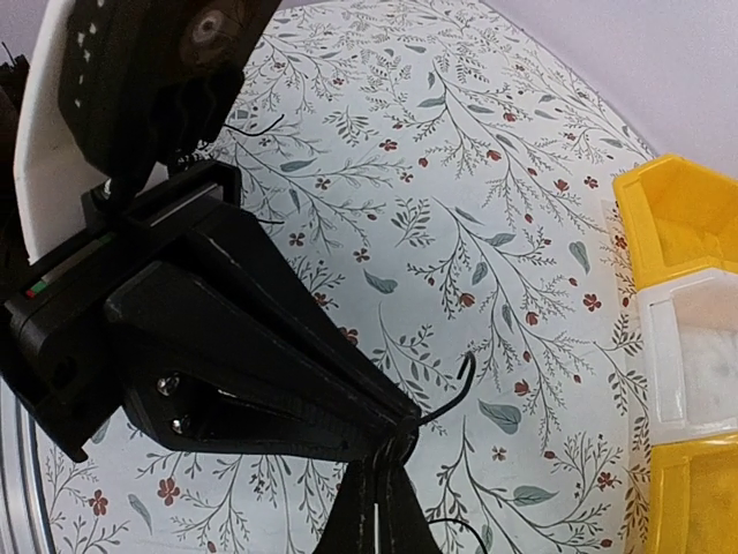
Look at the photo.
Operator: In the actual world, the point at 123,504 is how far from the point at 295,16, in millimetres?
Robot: roughly 656 mm
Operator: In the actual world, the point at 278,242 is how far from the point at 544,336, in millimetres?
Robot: roughly 221 mm
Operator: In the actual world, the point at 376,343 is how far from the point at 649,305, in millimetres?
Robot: roughly 212 mm
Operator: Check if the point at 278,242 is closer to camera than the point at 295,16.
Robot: yes
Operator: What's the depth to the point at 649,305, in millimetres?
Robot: Close to 248 mm.
